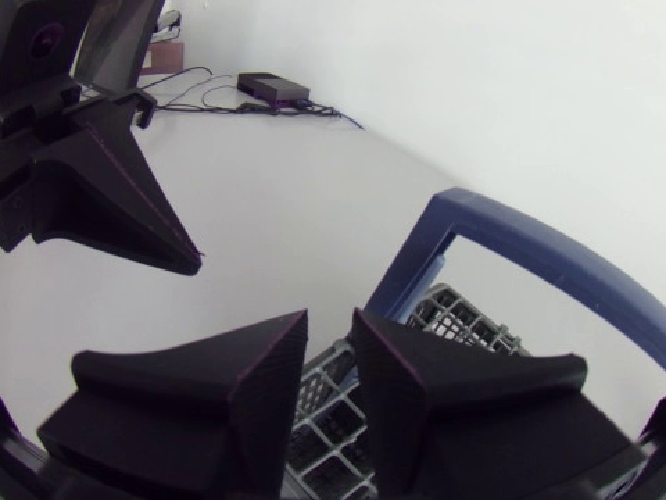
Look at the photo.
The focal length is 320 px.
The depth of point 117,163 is 100 mm.
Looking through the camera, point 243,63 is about 1094 mm away.
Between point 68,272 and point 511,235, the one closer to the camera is point 511,235.
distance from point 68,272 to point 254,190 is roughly 290 mm
